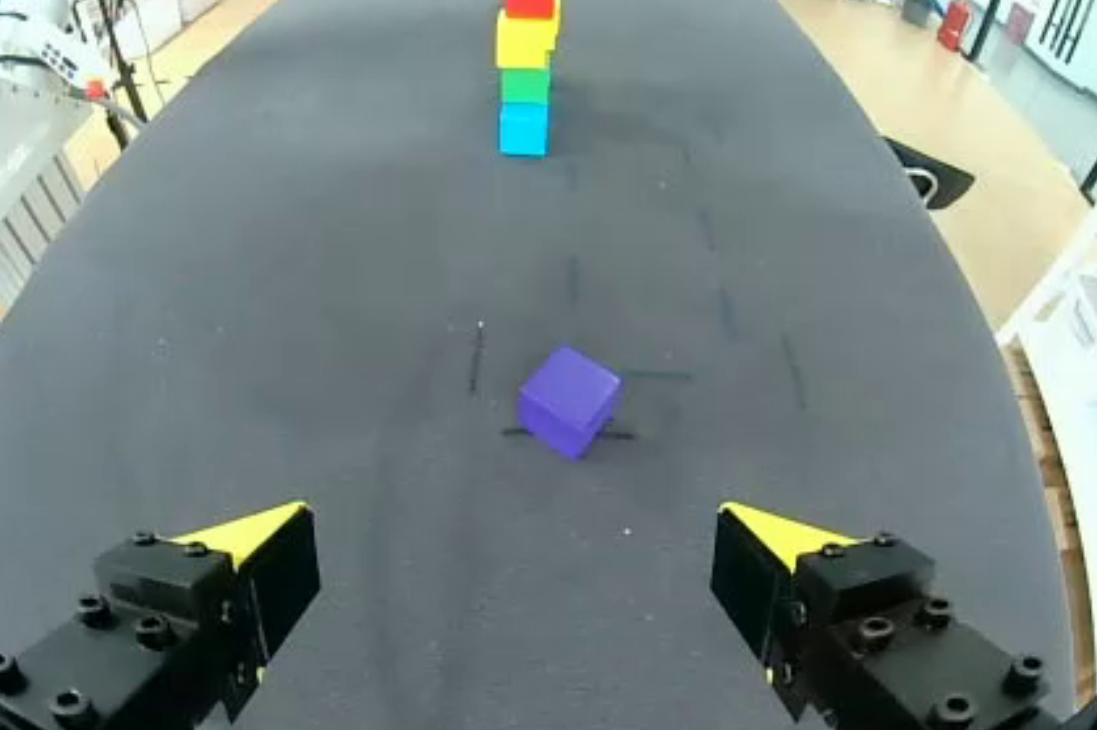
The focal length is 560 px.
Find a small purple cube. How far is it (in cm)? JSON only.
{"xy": [566, 401], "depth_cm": 21.2}
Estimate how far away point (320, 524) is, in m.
0.205
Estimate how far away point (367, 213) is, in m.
0.322
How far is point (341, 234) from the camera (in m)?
0.309
